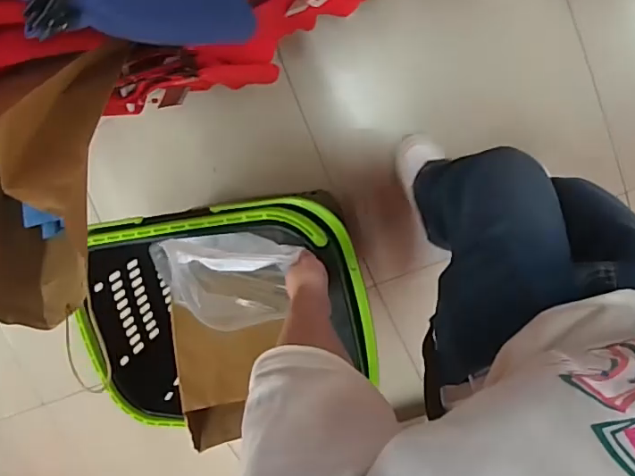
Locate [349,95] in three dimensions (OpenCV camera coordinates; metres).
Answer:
(0.059, -0.298, 1.132)

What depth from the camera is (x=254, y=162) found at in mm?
1230

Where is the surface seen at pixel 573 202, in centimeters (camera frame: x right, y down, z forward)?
(31.3, -4.4, 62.2)

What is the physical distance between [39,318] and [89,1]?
1.226ft

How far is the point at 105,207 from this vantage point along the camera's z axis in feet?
4.324

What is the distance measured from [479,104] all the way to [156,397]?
2.893 ft

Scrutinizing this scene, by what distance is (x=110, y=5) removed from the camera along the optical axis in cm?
34.5

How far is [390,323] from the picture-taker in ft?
4.230

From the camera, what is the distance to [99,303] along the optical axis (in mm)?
980

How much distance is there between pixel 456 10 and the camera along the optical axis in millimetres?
1035

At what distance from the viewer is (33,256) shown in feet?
1.915

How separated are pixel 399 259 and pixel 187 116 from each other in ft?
1.912

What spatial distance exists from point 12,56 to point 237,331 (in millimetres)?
500

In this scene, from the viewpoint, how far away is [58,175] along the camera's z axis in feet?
1.498

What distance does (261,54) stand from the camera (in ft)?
3.049

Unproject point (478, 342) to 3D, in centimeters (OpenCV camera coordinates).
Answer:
(13.1, 8.8, 43.5)
